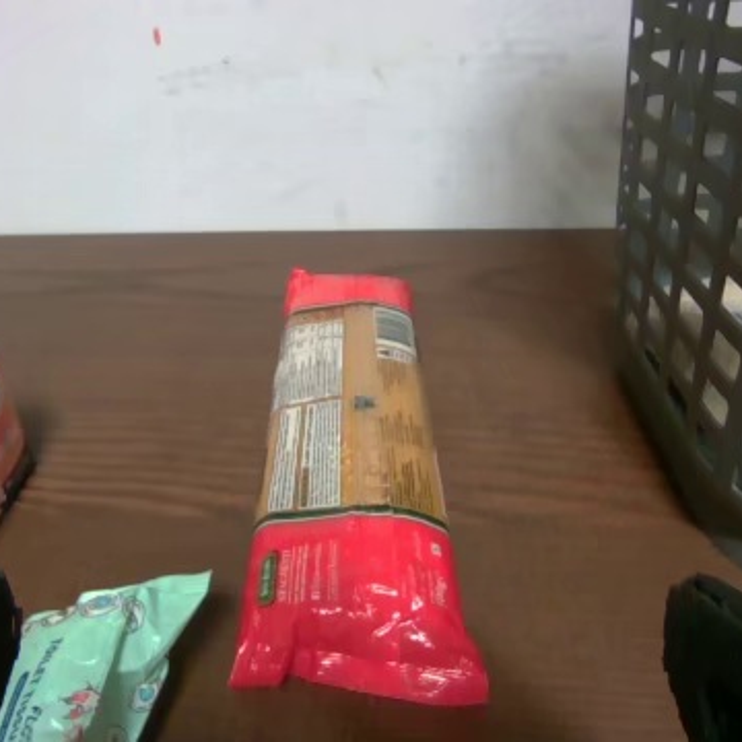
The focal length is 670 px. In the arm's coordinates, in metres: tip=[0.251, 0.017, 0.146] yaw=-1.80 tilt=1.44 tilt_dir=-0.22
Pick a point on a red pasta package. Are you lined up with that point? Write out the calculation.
Red pasta package: pixel (355, 627)
Where the gripper would land if lowered straight down: below the image
Error right in the image ≈ 0.001 m
Error up in the image ≈ 0.091 m
Image right, in the arm's axes = (cos(yaw), sin(yaw)) = (cos(-1.80), sin(-1.80)) = (-0.227, -0.974)
Image up, in the arm's axes = (-sin(yaw), cos(yaw)) = (0.974, -0.227)
Move = error right · image right + error up · image up = 0.001 · (-0.227, -0.974) + 0.091 · (0.974, -0.227) = (0.088, -0.022) m
Goal = tip + move = (0.251, 0.017) + (0.088, -0.022) = (0.339, -0.005) m
Length of the move = √(0.088² + (-0.022)²) = 0.091 m
Lined up (within 0.02 m)? 0.091 ≥ 0.02, so no
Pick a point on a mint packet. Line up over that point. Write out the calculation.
Mint packet: pixel (89, 677)
Where the gripper would land if lowered straight down: below the image
Error right in the image ≈ -0.082 m
Error up in the image ≈ 0.060 m
Image right, in the arm's axes = (cos(yaw), sin(yaw)) = (cos(-1.80), sin(-1.80)) = (-0.227, -0.974)
Image up, in the arm's axes = (-sin(yaw), cos(yaw)) = (0.974, -0.227)
Move = error right · image right + error up · image up = -0.082 · (-0.227, -0.974) + 0.060 · (0.974, -0.227) = (0.077, 0.066) m
Goal = tip + move = (0.251, 0.017) + (0.077, 0.066) = (0.328, 0.083) m
Length of the move = √(0.077² + 0.066²) = 0.101 m
Lined up before moving (within 0.02 m)? 0.101 ≥ 0.02, so no
